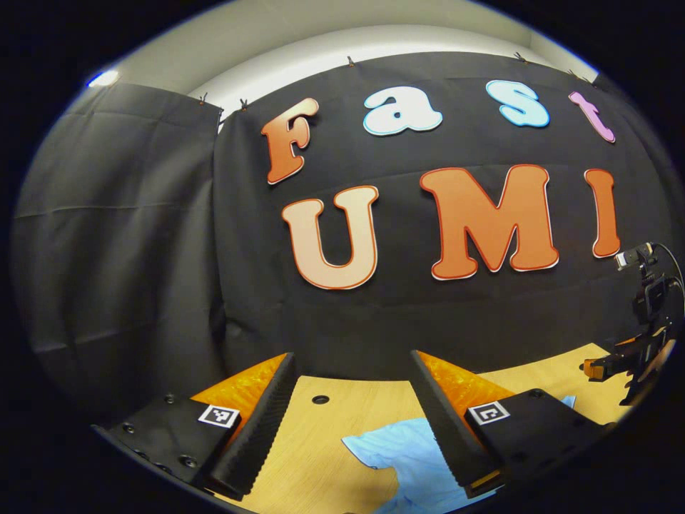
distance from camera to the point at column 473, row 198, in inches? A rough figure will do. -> About 20 inches.
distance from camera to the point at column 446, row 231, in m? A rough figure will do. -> 0.55 metres, roughly.
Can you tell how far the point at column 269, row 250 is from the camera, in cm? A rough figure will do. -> Approximately 77 centimetres.
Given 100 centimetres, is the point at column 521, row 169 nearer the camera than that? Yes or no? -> Yes.
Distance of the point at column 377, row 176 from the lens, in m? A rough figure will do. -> Looks like 0.60 metres.
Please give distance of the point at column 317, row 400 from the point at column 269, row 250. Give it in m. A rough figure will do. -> The distance is about 0.59 metres.
